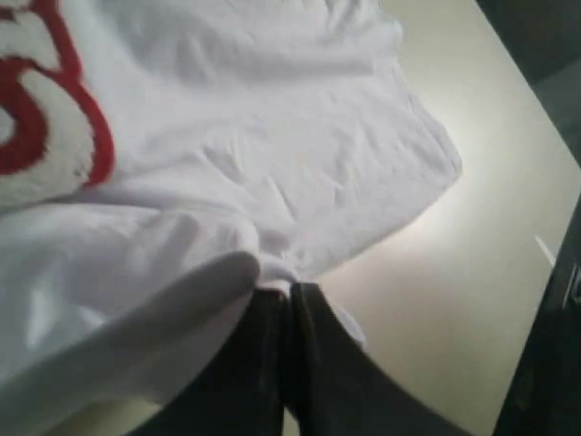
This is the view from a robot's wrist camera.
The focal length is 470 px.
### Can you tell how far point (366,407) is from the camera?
68 millimeters

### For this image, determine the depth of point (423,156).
490 millimeters

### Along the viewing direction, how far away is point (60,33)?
212 millimeters

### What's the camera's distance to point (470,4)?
845 millimeters

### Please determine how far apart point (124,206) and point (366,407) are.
179 millimeters

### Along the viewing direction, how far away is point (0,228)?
179 millimeters

